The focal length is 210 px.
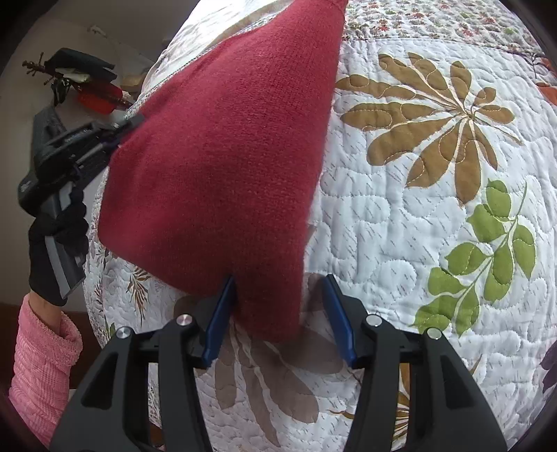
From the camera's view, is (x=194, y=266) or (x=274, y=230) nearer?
(x=274, y=230)

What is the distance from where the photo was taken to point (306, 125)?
11.3cm

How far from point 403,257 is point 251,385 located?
148mm

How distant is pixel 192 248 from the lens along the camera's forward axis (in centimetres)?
13.0

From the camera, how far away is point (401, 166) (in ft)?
0.374

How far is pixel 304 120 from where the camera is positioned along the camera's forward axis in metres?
0.112

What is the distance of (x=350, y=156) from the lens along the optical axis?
132 mm

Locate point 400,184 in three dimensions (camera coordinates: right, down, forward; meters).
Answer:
(0.073, -0.027, 0.113)

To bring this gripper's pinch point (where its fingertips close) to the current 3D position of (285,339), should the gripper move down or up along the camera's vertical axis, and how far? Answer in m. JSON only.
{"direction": "down", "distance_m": 0.036}

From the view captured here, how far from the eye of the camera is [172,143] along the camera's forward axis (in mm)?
143

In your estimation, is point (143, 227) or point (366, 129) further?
point (143, 227)

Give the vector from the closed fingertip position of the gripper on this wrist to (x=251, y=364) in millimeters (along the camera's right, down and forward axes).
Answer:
(-23, 68, 12)

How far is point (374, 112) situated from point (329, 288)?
0.409ft

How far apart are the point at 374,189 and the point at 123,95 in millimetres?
2256

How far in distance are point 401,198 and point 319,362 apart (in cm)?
11.3

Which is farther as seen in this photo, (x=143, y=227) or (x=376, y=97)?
(x=143, y=227)

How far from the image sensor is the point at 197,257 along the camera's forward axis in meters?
0.130

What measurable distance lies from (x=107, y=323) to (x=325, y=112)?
451 millimetres

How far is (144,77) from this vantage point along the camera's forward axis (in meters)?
1.480

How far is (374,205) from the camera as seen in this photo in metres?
0.120

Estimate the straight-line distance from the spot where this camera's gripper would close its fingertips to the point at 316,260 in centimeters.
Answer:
2.8

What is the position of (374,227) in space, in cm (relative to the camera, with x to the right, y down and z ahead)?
(5.6, -0.1, 11.7)

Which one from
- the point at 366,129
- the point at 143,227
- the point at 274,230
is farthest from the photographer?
the point at 143,227

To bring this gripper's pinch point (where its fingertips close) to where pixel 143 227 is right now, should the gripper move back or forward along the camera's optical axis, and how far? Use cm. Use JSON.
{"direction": "forward", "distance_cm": 2.2}

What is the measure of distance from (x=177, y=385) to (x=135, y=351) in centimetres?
3.1

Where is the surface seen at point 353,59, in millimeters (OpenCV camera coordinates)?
(68, -157, 144)

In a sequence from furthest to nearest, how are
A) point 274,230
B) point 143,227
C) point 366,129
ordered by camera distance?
point 143,227 > point 366,129 > point 274,230
